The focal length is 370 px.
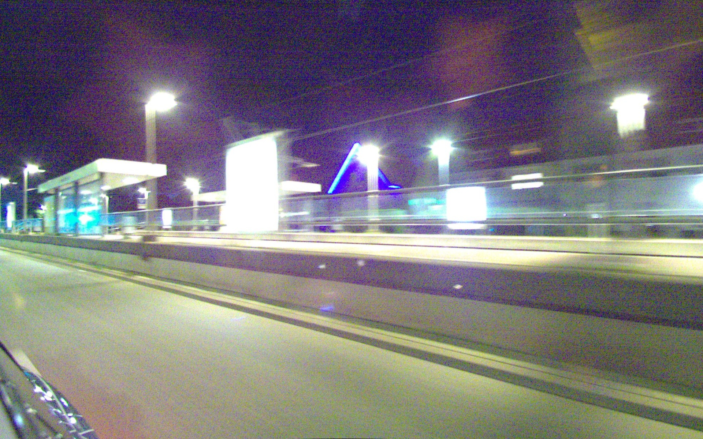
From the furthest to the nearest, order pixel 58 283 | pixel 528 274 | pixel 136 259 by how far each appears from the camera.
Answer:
pixel 136 259, pixel 58 283, pixel 528 274

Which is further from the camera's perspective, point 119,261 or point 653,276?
point 119,261

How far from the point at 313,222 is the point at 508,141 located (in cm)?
3319

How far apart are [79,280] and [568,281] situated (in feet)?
39.1

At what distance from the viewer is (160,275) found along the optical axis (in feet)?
31.9

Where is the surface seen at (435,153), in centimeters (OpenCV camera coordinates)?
(995, -698, 4073)

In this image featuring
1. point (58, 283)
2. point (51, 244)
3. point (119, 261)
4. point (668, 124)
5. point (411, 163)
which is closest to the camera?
point (58, 283)

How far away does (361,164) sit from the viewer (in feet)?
153

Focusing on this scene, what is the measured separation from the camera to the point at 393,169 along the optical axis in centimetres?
4644

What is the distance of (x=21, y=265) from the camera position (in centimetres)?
1484

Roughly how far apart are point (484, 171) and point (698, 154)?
47.6 ft

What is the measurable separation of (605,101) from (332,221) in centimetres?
370

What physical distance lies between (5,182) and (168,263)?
31.1m

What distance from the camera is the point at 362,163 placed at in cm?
4670

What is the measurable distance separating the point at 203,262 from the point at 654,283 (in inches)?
300

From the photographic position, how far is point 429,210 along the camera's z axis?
2633 cm

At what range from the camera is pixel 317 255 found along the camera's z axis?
5.69 meters

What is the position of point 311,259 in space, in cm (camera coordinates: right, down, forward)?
(-55, 64, 579)

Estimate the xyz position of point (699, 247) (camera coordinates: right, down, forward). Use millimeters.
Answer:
(8905, 706, 9207)

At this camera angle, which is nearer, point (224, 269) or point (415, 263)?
point (415, 263)

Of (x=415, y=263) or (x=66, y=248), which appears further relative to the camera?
(x=66, y=248)

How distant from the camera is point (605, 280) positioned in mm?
3253

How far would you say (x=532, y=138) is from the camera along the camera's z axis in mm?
32974
